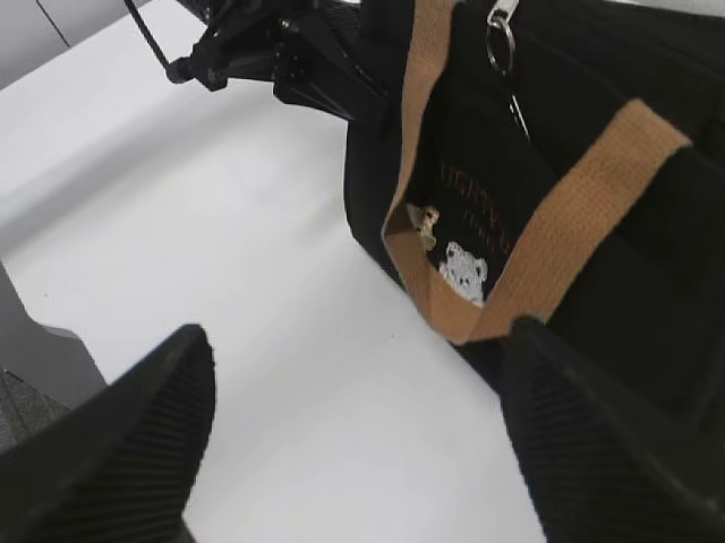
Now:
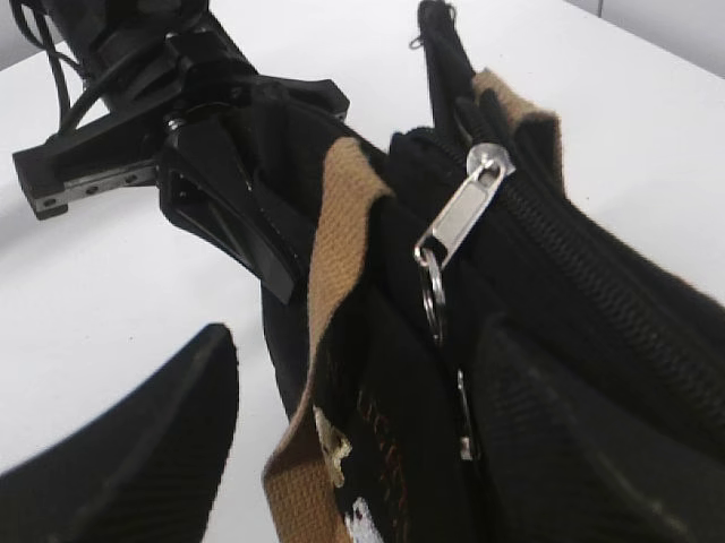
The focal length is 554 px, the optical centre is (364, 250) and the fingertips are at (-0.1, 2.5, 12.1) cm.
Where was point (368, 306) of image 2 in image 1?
[447, 95]
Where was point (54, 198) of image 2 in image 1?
[223, 72]
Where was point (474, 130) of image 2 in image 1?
out of view
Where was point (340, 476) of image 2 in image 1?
[431, 240]
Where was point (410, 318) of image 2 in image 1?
[480, 81]
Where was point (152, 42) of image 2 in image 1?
out of view
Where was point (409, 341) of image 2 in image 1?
[480, 102]
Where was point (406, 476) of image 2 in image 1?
[493, 201]
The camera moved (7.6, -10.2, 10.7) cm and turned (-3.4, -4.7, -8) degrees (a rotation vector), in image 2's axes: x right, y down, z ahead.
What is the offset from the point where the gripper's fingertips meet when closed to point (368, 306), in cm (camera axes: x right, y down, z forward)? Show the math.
Same point in image 1: (447, 95)
Lens distortion: small
With the camera's turn undone = (447, 95) rotated by (3.4, 4.7, 8) degrees = (520, 73)
Disparity in y = 73 - 306 = -233 px
Pixels from centre = 73 - 250 = -177 px
Depth = (focal length * move down - pixels from centre * move ahead) / disparity = (554 * (-10.2) - (-177) * 10.7) / (-233) = (-5650.8 - (-1893.9)) / (-233) = -3756.9 / (-233) = 16.1 cm
Right of the camera = (x - centre x) * depth / focal length = (368 - 364) * 16.1 / 554 = 0.1 cm
Down from the camera = (y - centre y) * depth / focal length = (306 - 250) * 16.1 / 554 = 1.6 cm
From the fingertips = (right, down, depth) - fingertips = (0.1, 1.6, 16.1) - (-0.1, 2.5, 12.1) = (0.2, -0.9, 4.0) cm
Between the fingers? no
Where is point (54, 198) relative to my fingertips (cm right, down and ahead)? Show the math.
Same point in image 1: (223, 72)
Lens distortion: small
With the camera's turn undone = (223, 72) rotated by (3.4, 4.7, 8) degrees = (296, 23)
Disparity in x = 296 - 54 = 242 px
Pixels from centre = 296 - 364 = -68 px
Depth = (focal length * move right - pixels from centre * move ahead) / disparity = (554 * 7.6 - (-68) * 10.7) / 242 = (4210.4 - (-727.6)) / 242 = 4938 / 242 = 20.4 cm
Right of the camera = (x - centre x) * depth / focal length = (54 - 364) * 20.4 / 554 = -11.4 cm
Down from the camera = (y - centre y) * depth / focal length = (198 - 250) * 20.4 / 554 = -1.9 cm
From the fingertips = (right, down, depth) - fingertips = (-11.4, -1.9, 20.4) - (-0.1, 2.5, 12.1) = (-11.3, -4.4, 8.3) cm
Between the fingers? no
